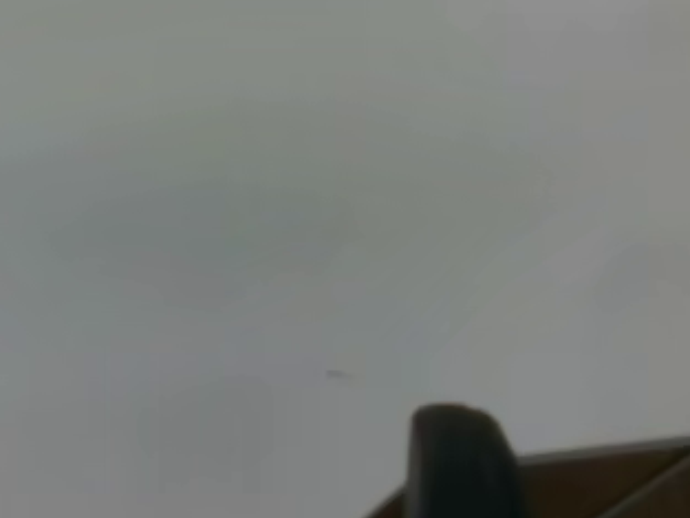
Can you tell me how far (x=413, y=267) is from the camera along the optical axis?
46.5 centimetres

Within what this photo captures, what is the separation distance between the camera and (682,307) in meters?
0.466

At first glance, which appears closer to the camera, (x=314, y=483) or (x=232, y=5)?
(x=314, y=483)

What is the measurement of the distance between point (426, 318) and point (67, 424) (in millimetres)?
125

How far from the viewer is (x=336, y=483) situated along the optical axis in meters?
0.437

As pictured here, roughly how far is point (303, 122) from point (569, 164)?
0.310 ft

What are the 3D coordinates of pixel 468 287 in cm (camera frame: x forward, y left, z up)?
(46.4, -4.2, -1.0)

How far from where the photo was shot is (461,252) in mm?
468

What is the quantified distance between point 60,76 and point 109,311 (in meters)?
0.092

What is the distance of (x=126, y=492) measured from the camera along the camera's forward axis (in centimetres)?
43.4

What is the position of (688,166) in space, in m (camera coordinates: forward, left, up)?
(0.483, -0.119, 0.033)

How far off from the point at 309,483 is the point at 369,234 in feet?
0.289

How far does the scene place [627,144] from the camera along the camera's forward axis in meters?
0.484

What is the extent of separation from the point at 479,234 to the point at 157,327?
115 millimetres

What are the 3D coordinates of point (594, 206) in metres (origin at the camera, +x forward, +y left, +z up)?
(0.476, -0.086, 0.019)

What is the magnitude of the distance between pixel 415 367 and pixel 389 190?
0.064 metres

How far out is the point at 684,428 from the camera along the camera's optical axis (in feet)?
1.485

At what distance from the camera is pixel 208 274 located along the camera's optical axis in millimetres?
460

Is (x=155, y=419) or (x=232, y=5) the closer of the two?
(x=155, y=419)

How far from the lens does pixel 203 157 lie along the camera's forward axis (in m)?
0.474
